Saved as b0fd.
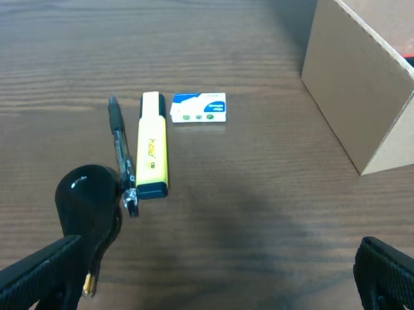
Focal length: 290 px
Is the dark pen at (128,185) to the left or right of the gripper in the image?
Left
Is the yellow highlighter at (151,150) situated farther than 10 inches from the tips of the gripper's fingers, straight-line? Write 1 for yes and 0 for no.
0
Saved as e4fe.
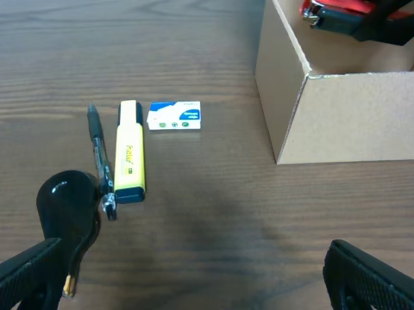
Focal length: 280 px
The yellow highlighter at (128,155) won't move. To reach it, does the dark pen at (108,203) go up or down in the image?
Up
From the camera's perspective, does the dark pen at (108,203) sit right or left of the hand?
Left
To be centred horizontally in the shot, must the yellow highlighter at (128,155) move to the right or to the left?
Right
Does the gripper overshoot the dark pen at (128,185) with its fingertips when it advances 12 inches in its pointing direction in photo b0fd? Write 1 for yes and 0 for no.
1
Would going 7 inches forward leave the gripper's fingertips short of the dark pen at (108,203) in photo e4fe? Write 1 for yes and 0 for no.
0
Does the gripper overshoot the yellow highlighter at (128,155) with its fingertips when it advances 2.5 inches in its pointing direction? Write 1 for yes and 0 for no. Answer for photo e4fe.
0
